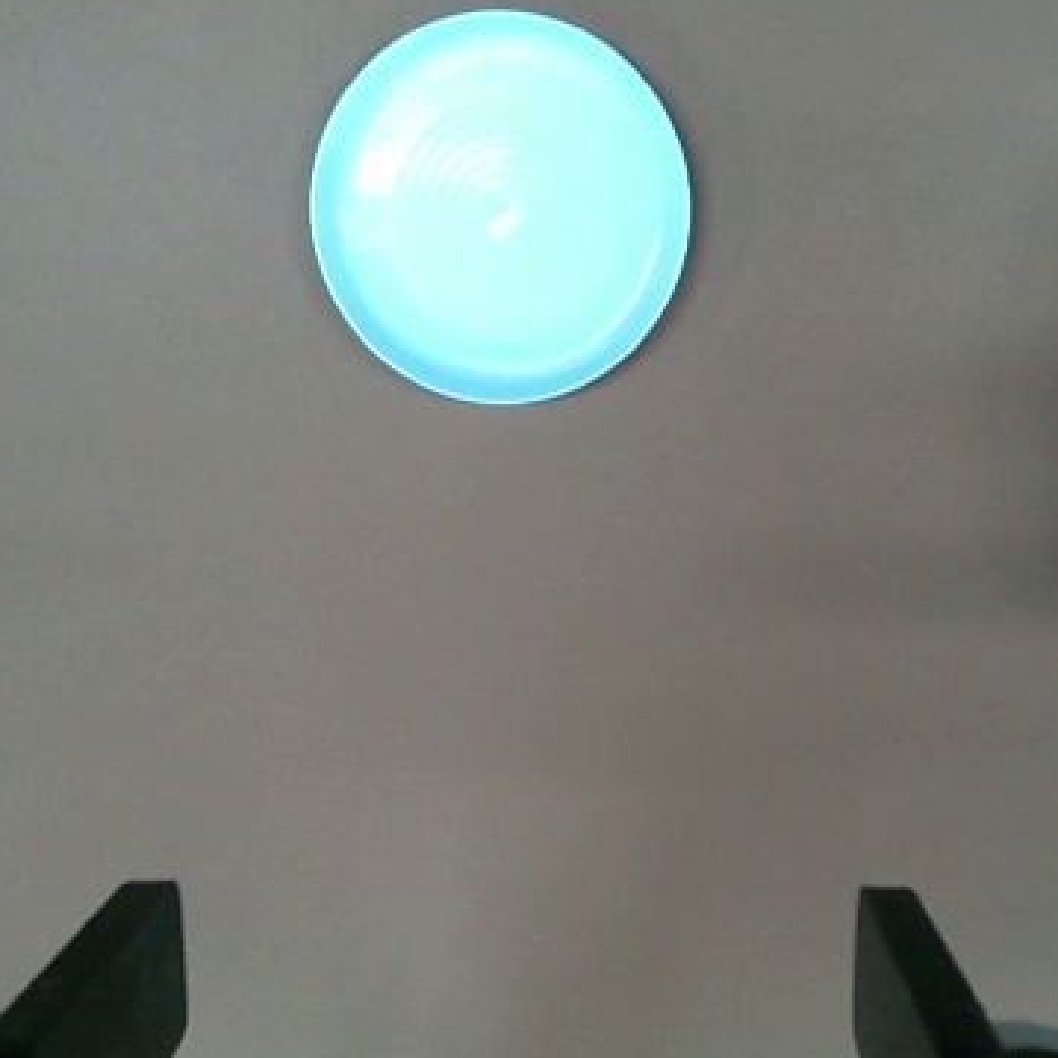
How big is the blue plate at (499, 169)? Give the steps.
Actual size ≈ 18.4 cm
Edges: (499, 13), (499, 402)
Size in the image = 402 - 13 = 389 px
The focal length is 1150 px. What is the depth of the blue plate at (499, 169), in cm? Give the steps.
Depth = focal length × actual size / size in the image = 1150 × 18.4 / 389 = 54.4 cm
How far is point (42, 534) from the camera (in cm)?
62.0
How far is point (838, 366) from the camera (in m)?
0.578
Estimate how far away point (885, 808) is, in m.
0.632
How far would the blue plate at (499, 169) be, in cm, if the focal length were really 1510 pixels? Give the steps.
Depth = focal length × actual size / size in the image = 1510 × 18.4 / 389 = 71.4 cm
